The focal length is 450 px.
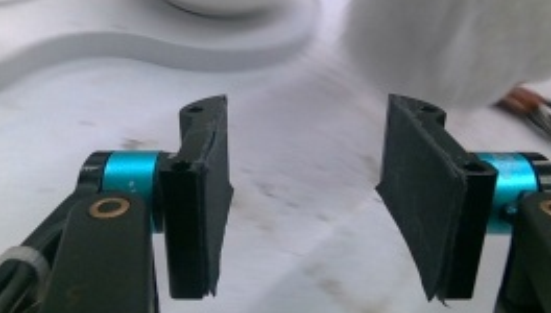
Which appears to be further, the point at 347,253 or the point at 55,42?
the point at 55,42

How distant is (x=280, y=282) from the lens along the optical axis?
0.557 ft

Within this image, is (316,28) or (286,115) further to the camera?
(316,28)

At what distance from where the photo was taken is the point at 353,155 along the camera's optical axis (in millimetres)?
229

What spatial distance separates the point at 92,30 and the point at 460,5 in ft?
0.58

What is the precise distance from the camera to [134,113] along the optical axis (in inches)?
8.47

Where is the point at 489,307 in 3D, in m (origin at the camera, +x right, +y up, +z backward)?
(0.084, -0.060, -0.183)

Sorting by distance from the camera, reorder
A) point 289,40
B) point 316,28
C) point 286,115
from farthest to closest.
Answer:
1. point 316,28
2. point 289,40
3. point 286,115

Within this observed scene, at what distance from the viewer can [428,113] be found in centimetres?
10.3

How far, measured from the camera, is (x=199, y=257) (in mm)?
85

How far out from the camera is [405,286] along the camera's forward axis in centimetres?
18.1

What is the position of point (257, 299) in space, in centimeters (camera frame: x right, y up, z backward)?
(-0.6, -5.0, -16.3)

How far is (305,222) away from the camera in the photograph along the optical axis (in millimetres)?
192

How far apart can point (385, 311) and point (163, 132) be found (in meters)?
0.12

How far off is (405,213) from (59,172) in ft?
0.46

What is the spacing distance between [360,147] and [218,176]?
0.502 feet

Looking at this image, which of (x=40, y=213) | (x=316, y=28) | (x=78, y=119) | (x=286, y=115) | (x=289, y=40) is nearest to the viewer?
(x=40, y=213)

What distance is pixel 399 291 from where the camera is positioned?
0.18 metres

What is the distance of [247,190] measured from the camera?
19.7 cm

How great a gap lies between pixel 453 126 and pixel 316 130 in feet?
0.30

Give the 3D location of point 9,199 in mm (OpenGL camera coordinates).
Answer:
(-99, -16, -167)

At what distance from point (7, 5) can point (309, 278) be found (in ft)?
0.69

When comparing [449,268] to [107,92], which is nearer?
[449,268]
